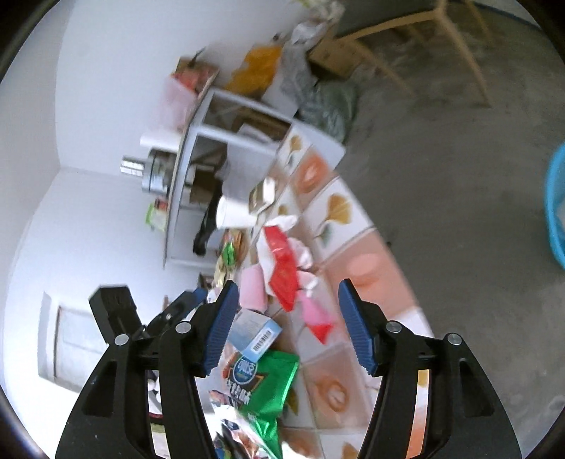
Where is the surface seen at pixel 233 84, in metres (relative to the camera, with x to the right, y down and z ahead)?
(-0.396, -1.070, 1.281)

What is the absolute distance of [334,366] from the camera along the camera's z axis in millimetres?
193

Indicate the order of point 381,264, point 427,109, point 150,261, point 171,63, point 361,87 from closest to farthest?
point 381,264 < point 427,109 < point 361,87 < point 171,63 < point 150,261

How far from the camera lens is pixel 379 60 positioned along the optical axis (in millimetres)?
516

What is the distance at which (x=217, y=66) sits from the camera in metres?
1.387

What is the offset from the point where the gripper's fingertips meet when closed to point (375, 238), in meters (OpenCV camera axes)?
(0.088, -0.029, 0.080)

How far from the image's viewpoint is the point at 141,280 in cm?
173.6

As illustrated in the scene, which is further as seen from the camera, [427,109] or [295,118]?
[295,118]

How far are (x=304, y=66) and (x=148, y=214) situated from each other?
1.378 metres

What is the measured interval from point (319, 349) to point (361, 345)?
0.582ft

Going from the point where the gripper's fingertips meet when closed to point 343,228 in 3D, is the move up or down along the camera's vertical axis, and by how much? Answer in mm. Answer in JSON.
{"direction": "up", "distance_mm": 40}

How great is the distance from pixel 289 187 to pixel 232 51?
176.7cm

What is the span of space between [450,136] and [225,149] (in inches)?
69.41

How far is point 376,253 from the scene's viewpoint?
20.2 centimetres

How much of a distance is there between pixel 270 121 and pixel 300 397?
5.094ft

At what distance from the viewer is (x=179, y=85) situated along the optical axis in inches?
25.48

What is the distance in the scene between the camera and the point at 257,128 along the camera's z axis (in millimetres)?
1343

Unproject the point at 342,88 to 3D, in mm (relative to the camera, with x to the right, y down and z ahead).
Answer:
(278, -732, 907)

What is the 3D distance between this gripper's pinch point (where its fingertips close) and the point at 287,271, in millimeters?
127

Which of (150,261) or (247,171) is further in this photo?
(150,261)

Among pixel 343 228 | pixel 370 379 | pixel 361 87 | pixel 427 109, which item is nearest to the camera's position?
pixel 370 379

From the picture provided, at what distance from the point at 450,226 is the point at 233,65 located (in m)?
1.912

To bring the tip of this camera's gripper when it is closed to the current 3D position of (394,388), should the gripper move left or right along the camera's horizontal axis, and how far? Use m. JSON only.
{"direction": "right", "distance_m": 0.029}

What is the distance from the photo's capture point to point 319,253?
0.264 metres

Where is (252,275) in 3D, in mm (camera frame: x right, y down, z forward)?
(-63, 79, 377)

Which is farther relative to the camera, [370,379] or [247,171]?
[247,171]

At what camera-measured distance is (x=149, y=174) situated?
0.968 m
